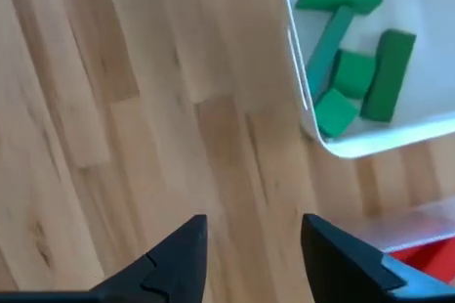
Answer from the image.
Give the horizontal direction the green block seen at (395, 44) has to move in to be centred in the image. left
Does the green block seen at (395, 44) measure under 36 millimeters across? yes
